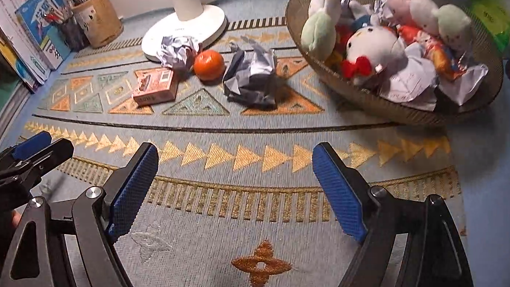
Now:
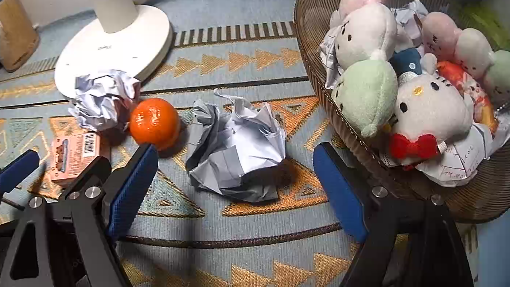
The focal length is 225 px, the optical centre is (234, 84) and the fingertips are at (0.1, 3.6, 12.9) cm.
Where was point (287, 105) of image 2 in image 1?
[293, 60]
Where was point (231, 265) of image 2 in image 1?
[238, 144]
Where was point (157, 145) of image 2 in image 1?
[208, 74]
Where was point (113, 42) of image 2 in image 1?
[185, 26]
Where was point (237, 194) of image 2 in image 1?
[248, 94]
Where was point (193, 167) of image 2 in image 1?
[227, 79]
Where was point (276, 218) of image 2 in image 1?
[273, 118]
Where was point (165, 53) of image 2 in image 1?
[221, 32]
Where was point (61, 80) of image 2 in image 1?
[146, 47]
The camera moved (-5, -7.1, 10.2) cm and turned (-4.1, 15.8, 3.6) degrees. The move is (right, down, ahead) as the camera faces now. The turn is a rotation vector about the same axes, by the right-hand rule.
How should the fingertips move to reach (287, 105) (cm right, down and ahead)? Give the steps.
Match in image 1: (293, 60)
Lens distortion: small
Corrected for the turn = (293, 60) rotated by (4.1, -15.8, -3.6) degrees = (228, 43)
Disparity in y = 43 - 105 = -62 px
Pixels from centre = 43 - 84 = -41 px
Depth = (focal length * move down - pixels from centre * move ahead) / disparity = (225 * (-7.1) - (-41) * 10.2) / (-62) = (-1597.5 - (-418.2)) / (-62) = -1179.3 / (-62) = 19.0 cm
Right of the camera = (x - centre x) * depth / focal length = (287 - 234) * 19.0 / 225 = 4.5 cm
Down from the camera = (y - centre y) * depth / focal length = (105 - 84) * 19.0 / 225 = 1.8 cm
From the fingertips = (right, down, depth) - fingertips = (4.5, 1.8, 19.0) - (0.1, 3.6, 12.9) = (4.4, -1.8, 6.1) cm
Between the fingers? no
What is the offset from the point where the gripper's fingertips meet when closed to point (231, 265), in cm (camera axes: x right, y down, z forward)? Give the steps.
Match in image 1: (238, 144)
Lens distortion: too large to triangulate
Estimated depth ~ 11.0 cm
Right of the camera ~ -0.2 cm
Down from the camera ~ 11.6 cm
From the fingertips = (right, down, depth) - fingertips = (-0.2, 11.6, 11.0) - (0.1, 3.6, 12.9) = (-0.3, 8.0, -1.9) cm
Between the fingers? no
